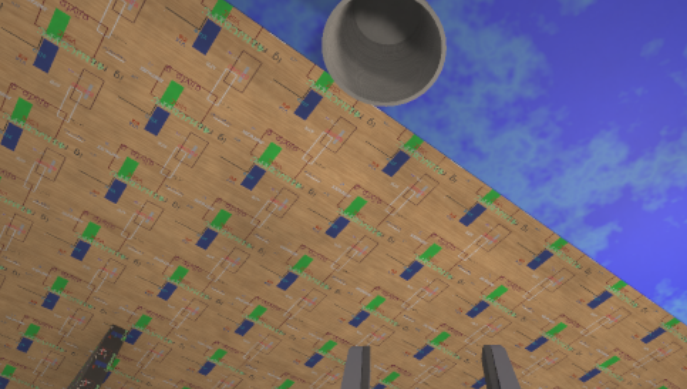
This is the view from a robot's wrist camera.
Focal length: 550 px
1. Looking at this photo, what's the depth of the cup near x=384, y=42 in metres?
I'd say 0.44m.
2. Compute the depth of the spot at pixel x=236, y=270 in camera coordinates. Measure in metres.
About 1.61m.
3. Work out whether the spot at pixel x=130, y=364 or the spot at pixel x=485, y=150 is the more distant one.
It's the spot at pixel x=130, y=364.
